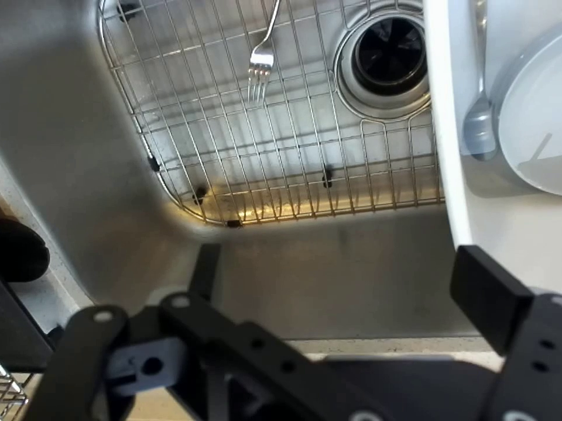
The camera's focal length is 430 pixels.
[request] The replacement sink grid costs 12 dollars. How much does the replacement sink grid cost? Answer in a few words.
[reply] 12 dollars
[request] Length of the straight line joining the fork seen at column 261, row 62 and the spot at column 439, row 267?
[reply] 0.306 metres.
[request] Looking at this photo, what's the depth of the fork seen at column 261, row 62?
[reply] 0.500 metres.
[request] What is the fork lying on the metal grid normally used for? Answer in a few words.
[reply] Eating food
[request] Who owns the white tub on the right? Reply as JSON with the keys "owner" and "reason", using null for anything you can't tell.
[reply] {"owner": null, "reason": "I can't tell who owns the tub from a photo."}
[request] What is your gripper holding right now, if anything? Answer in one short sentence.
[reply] My gripper isn't holding anything.
